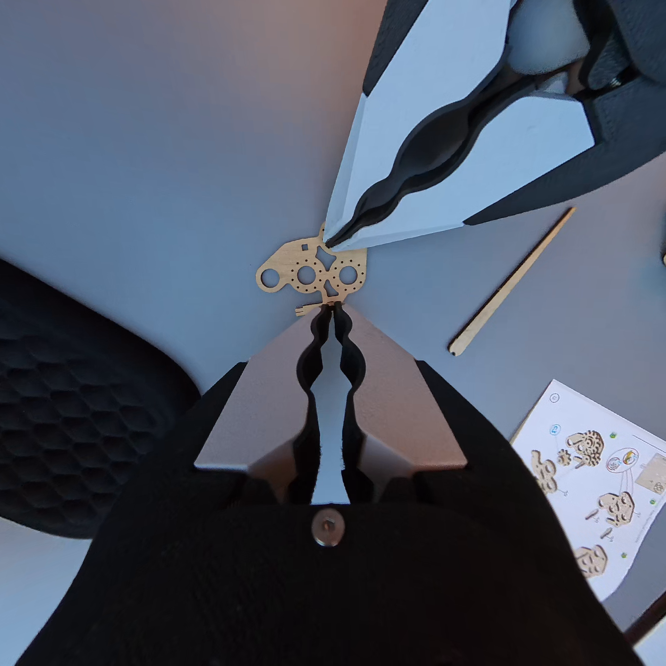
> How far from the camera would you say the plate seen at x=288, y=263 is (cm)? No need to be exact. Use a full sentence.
The plate seen at x=288, y=263 appears at a camera distance of 15 centimetres.
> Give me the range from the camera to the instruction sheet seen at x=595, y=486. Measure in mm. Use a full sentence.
The depth of the instruction sheet seen at x=595, y=486 is 201 millimetres.
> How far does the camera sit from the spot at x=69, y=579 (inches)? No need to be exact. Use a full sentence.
The spot at x=69, y=579 appears at a camera distance of 7 inches.
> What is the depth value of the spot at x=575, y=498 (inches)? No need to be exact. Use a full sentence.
The spot at x=575, y=498 has a depth from the camera of 8 inches.
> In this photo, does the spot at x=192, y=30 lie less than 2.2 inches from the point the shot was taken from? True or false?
False
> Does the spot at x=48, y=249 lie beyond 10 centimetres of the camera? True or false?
True
